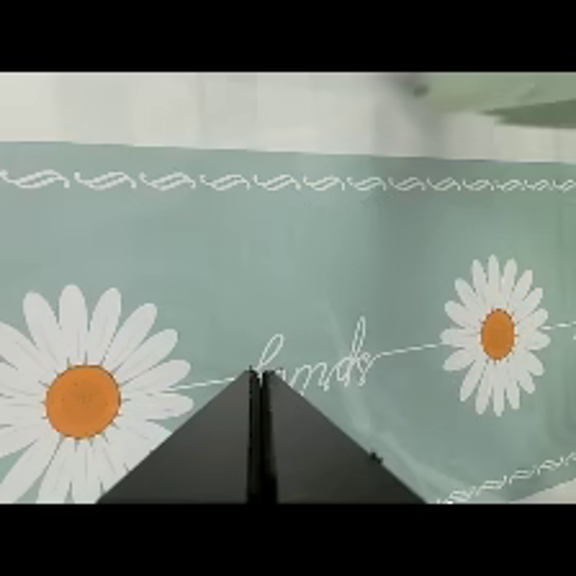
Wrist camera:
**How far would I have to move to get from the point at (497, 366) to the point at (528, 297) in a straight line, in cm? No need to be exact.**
6 centimeters.

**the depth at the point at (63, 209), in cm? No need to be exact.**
31 centimeters.

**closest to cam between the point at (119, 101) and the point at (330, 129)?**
The point at (119, 101).

